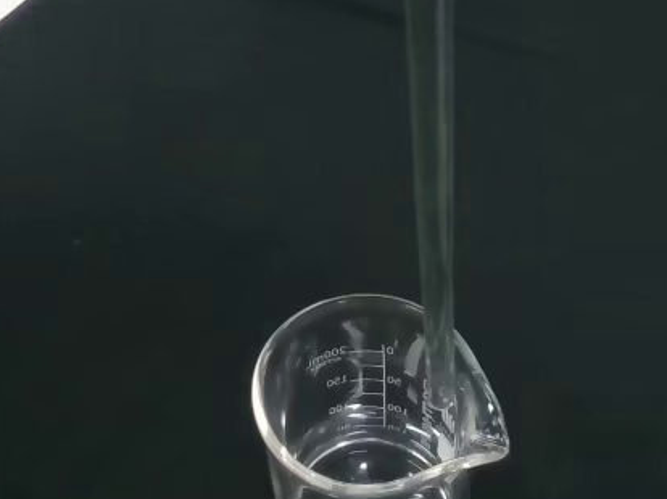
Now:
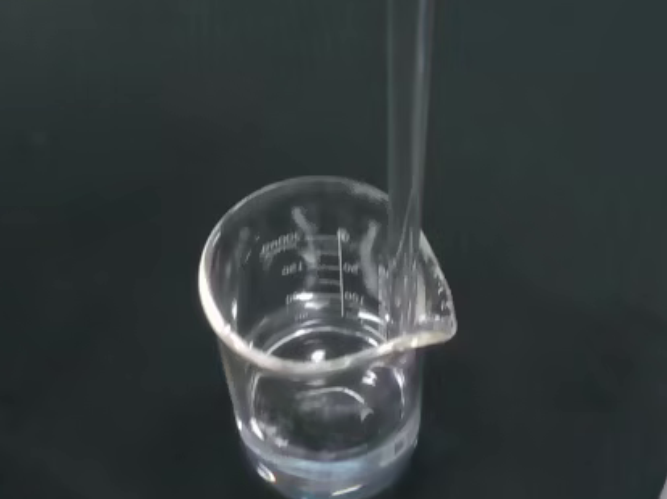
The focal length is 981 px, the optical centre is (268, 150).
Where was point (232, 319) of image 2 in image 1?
[281, 431]
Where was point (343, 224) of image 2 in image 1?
[390, 339]
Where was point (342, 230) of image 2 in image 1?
[387, 344]
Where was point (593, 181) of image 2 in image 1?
[623, 284]
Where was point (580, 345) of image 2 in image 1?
[622, 453]
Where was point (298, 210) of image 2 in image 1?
[347, 325]
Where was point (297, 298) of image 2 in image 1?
[341, 410]
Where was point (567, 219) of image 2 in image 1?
[600, 323]
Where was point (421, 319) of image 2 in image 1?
[473, 438]
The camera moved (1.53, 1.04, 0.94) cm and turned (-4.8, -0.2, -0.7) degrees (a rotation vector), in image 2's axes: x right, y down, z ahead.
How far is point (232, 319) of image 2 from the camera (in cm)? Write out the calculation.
In image 1: (281, 431)
Lens distortion: small
Corrected for the turn = (281, 431) rotated by (4.8, 0.2, 0.7) degrees = (281, 344)
Disparity in x = 281 - 232 = 49 px
Pixels from centre = 281 - 268 = 13 px
Depth = (focal length * move right - pixels from centre * move ahead) / disparity = (981 * 1.53 - 13 * 0.94) / 49 = (1500.93 - 12.22) / 49 = 1488.71 / 49 = 30.4 cm
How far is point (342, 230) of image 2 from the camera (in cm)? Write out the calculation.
In image 1: (387, 344)
Lens distortion: small
Corrected for the turn = (387, 344) rotated by (4.8, 0.2, 0.7) degrees = (387, 261)
Disparity in x = 387 - 342 = 45 px
Pixels from centre = 387 - 268 = 119 px
Depth = (focal length * move right - pixels from centre * move ahead) / disparity = (981 * 1.53 - 119 * 0.94) / 45 = (1500.93 - 111.86) / 45 = 1389.07 / 45 = 30.9 cm
